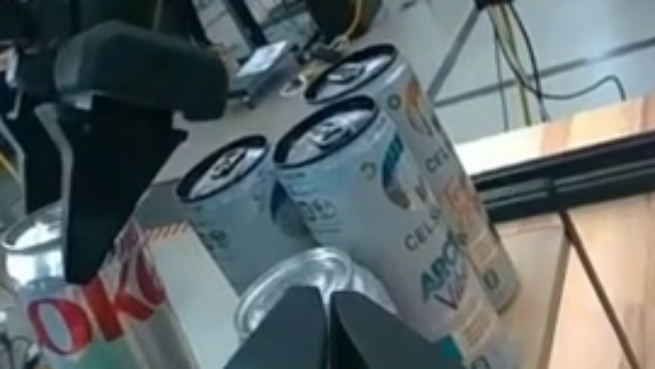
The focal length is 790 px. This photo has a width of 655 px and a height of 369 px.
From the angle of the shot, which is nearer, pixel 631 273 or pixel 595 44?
pixel 631 273

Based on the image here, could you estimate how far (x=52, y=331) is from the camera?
0.336 metres

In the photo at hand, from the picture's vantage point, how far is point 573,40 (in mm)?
3226

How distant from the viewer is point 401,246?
34.6 centimetres

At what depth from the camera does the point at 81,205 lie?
31.7cm

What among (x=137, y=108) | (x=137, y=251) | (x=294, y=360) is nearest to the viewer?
(x=294, y=360)

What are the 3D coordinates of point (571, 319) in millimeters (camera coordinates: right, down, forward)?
(187, 104, 628)

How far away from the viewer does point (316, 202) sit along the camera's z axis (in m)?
0.339

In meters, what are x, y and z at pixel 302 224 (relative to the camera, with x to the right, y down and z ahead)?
(-0.013, 0.019, 0.377)

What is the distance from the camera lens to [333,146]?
0.332m

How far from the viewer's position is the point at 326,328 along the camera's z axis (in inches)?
3.58

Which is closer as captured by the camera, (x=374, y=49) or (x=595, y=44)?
(x=374, y=49)

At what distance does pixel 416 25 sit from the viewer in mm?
4282

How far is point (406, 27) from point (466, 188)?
4.028 metres

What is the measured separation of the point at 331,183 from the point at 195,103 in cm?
6.8

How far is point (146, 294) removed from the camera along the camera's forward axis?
0.349 m

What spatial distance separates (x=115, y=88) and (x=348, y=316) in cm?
21.0

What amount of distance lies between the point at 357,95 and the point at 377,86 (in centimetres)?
2.2

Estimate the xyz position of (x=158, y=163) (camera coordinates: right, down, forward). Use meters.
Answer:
(-0.072, -0.009, 0.328)

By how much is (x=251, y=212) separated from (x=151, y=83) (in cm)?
9.4

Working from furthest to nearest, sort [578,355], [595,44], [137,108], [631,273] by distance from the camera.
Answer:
1. [595,44]
2. [631,273]
3. [578,355]
4. [137,108]

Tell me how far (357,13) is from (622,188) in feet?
12.590

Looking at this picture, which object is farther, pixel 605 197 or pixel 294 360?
pixel 605 197
